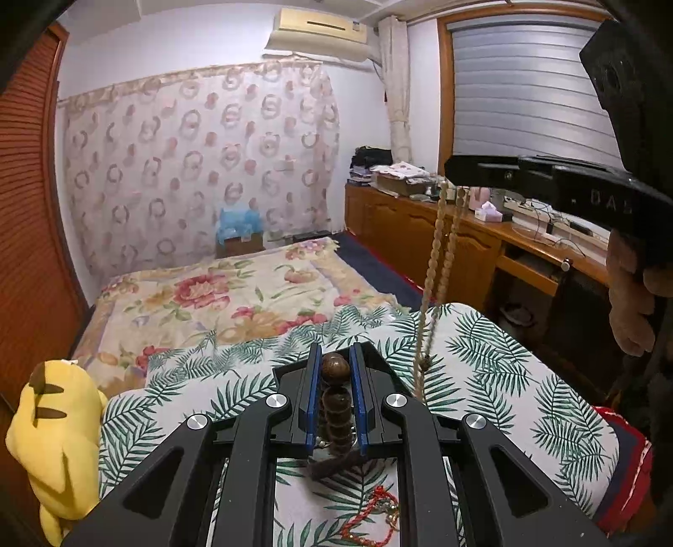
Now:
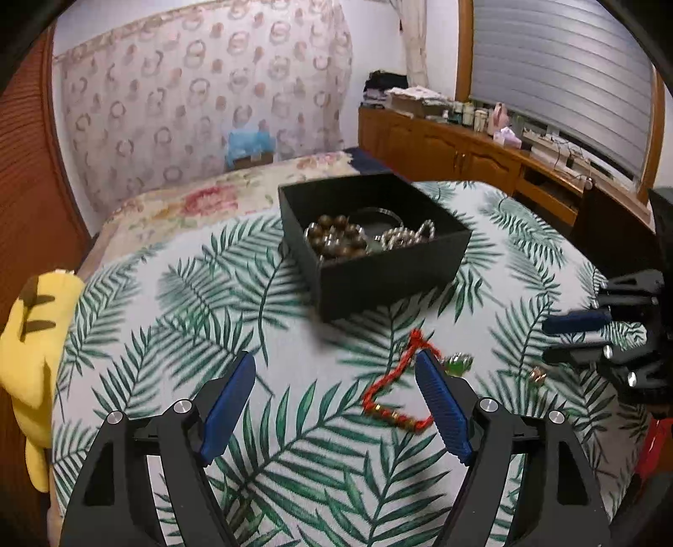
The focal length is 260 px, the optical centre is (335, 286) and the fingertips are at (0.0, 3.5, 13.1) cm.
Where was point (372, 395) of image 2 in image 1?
[347, 528]
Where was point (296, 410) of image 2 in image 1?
[299, 537]
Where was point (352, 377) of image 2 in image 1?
[335, 517]
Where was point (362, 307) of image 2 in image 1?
[342, 466]
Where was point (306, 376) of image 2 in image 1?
[304, 517]
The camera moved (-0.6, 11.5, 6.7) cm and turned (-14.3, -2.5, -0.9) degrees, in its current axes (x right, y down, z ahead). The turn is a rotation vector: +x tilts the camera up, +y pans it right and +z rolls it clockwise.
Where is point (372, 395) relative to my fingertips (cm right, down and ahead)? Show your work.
Match in image 1: (347, 528)
Lens distortion: too large to triangulate
Estimated depth ≈ 14.6 cm
Right of the camera ≈ 2.2 cm
Down from the camera ≈ 6.6 cm
Offset = (right, down, depth) - fingertips = (2.2, 6.6, 14.6) - (0.0, 3.5, 13.1) = (2.2, 3.1, 1.5) cm
Is that point where the fingertips would close? no
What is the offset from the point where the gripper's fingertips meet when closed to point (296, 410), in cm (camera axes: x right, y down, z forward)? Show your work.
Match in image 1: (299, 537)
Lens distortion: too large to triangulate
Estimated depth ≈ 14.2 cm
Right of the camera ≈ -2.4 cm
Down from the camera ≈ 7.4 cm
Offset = (right, down, depth) - fingertips = (-2.4, 7.4, 14.2) - (0.0, 3.5, 13.1) = (-2.4, 3.9, 1.1) cm
Is that point where the fingertips would close? no
